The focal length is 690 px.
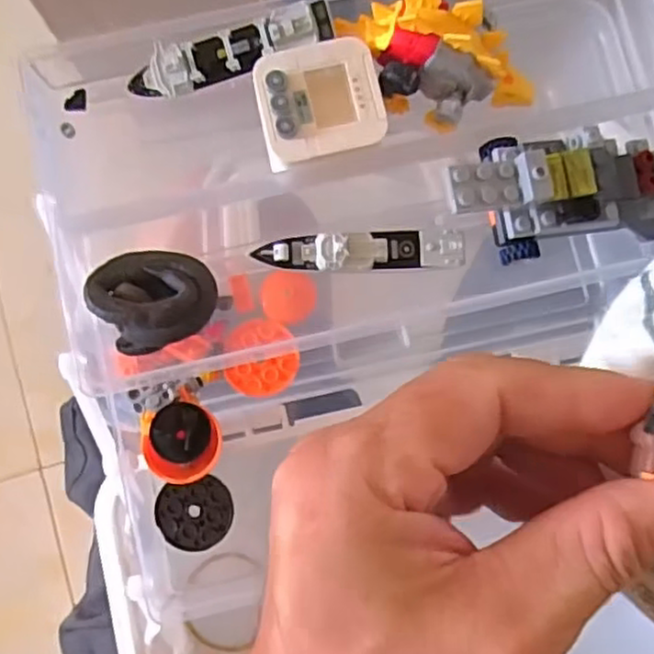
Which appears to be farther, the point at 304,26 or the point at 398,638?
the point at 304,26

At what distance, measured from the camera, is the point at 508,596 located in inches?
6.33

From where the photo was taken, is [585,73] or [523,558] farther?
[585,73]

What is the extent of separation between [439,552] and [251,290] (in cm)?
15.2

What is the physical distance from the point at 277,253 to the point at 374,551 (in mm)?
122

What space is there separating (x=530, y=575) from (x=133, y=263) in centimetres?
16.0

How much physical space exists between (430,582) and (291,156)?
5.79 inches

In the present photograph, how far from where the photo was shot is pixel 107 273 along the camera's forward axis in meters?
0.24

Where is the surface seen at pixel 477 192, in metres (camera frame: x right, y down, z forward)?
(0.049, -0.044, 0.228)

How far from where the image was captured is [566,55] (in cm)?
33.0

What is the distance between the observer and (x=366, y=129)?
241mm

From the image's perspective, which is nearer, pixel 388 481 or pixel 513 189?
pixel 388 481

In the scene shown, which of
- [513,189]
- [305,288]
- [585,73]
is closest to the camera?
[513,189]

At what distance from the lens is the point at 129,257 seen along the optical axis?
24.1 centimetres

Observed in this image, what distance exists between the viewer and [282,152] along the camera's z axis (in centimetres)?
24.0

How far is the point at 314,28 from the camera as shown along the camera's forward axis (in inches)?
9.66

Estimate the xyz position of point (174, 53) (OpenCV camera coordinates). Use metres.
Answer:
(-0.054, -0.096, 0.245)

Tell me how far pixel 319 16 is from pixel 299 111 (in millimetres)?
37

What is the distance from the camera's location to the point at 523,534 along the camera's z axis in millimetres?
170

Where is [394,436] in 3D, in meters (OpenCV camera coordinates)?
(0.016, 0.026, 0.163)

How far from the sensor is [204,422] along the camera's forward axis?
267 mm

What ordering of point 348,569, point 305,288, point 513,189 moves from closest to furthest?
point 348,569, point 513,189, point 305,288
